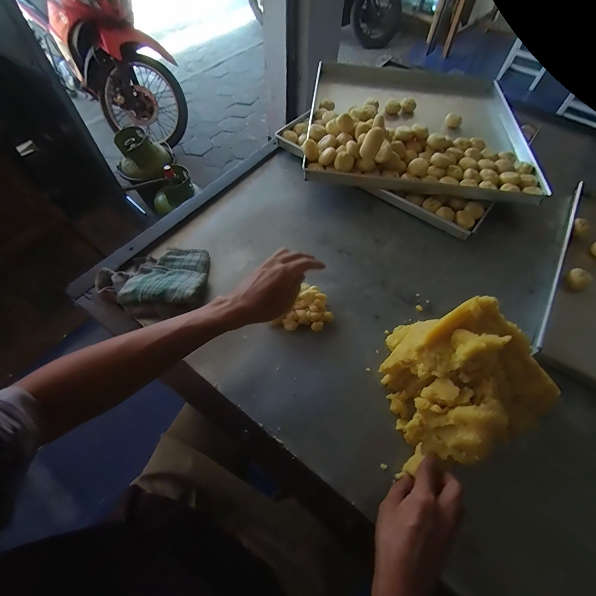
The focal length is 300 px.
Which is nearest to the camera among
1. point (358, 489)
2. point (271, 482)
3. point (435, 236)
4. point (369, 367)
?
point (358, 489)

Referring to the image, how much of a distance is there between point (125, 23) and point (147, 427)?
2.02m

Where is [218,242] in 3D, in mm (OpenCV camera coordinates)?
(-160, -111, 608)

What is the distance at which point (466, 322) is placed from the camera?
0.38m

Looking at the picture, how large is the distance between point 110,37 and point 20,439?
2.19 m

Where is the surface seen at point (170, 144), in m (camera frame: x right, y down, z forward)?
(-0.817, -0.986, 1.947)

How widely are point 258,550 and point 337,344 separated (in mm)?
321

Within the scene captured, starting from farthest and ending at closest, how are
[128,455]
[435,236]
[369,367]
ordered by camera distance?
[128,455] → [435,236] → [369,367]

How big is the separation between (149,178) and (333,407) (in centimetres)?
145.4

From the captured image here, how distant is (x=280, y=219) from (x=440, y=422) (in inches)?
18.24

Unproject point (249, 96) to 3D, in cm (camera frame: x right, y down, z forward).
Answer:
(-36.4, -151.9, 227.7)

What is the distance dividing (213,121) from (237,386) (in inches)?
86.94

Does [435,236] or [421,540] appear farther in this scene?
[435,236]

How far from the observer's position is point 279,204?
65.6 centimetres

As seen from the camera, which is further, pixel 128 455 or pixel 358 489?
pixel 128 455

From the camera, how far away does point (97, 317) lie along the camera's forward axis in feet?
1.63

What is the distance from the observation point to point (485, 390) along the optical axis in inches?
15.68

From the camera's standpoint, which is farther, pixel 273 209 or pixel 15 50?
pixel 15 50

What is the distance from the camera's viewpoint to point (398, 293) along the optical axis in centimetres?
56.2

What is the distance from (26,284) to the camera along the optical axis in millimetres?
1505

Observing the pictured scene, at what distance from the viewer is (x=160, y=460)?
1.677 feet

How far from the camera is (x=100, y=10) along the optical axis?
4.959ft

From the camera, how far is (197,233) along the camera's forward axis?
62.0cm
